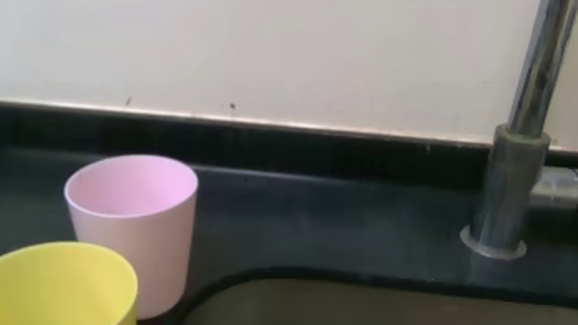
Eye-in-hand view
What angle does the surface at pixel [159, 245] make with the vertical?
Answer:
8 deg
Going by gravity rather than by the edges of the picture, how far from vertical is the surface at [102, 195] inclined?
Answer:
17 deg
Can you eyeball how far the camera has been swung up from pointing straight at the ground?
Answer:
63 deg
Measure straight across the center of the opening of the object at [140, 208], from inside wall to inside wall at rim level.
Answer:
2.7 in
